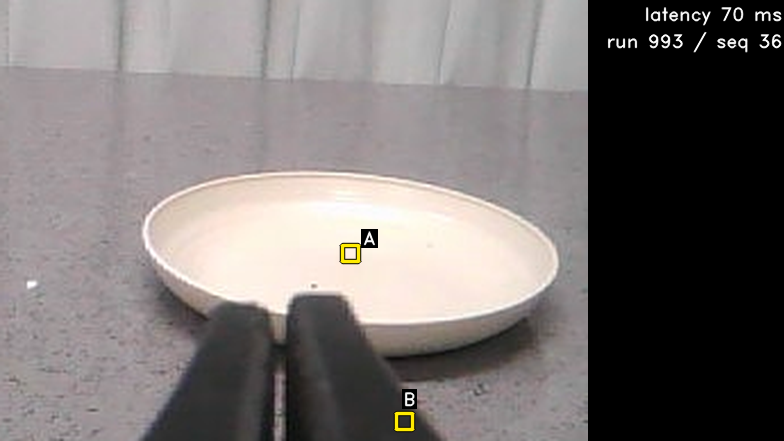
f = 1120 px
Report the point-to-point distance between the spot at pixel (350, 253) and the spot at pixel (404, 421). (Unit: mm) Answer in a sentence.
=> Between the spot at pixel (350, 253) and the spot at pixel (404, 421), the distance is 478 mm.
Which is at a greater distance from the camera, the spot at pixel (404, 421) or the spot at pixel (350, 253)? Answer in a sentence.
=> Of the spot at pixel (404, 421) and the spot at pixel (350, 253), the one sitting further away is the spot at pixel (350, 253).
